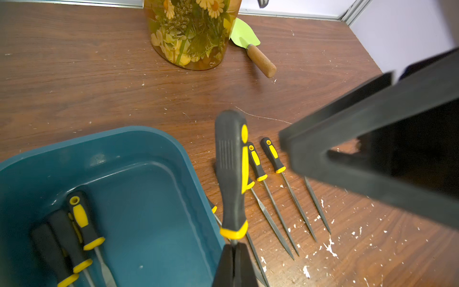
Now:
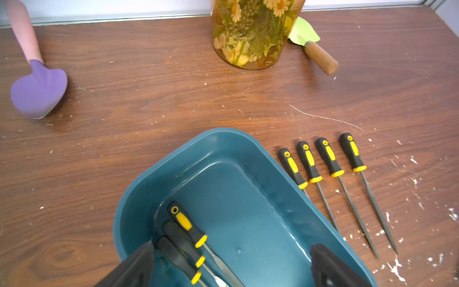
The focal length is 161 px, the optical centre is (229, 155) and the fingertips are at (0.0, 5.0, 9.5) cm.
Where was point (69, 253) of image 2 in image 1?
out of view
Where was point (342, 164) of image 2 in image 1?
[284, 161]
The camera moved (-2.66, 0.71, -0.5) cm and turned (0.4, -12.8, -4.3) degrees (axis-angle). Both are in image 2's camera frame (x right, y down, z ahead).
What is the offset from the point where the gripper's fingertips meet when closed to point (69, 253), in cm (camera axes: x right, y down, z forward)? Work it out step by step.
In image 1: out of view, so can't triangulate
Estimated depth ≈ 18.5 cm
Right of the camera ≈ -18.5 cm
Down from the camera ≈ 10.6 cm
Offset = (right, down, depth) - fingertips = (-18.5, 10.6, 18.5) - (0.0, 5.0, 9.5) = (-18.5, 5.6, 9.0) cm
If I closed now, would that point be between the fingertips? no
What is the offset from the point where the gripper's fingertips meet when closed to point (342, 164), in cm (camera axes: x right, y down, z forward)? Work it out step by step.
In image 1: (284, 161)
Lens distortion: small
With the camera's turn undone = (284, 161) rotated by (-0.4, 12.8, 4.3) degrees = (328, 169)
Parallax in x = 328 - 342 = -14 px
Pixels from centre = 328 - 229 = 99 px
Depth = (focal length * move right - pixels from centre * move ahead) / parallax = (161 * (-2.66) - 99 * (-0.5)) / (-14) = (-428.26 - (-49.5)) / (-14) = -378.76 / (-14) = 27.1 cm
Right of the camera = (x - centre x) * depth / focal length = (342 - 229) * 27.1 / 161 = 19.0 cm
Down from the camera = (y - centre y) * depth / focal length = (164 - 155) * 27.1 / 161 = 1.5 cm
Offset = (right, down, depth) - fingertips = (19.0, 1.5, 27.1) - (0.0, 5.0, 9.5) = (19.0, -3.5, 17.6) cm
If I closed now, would that point be between the fingertips? no
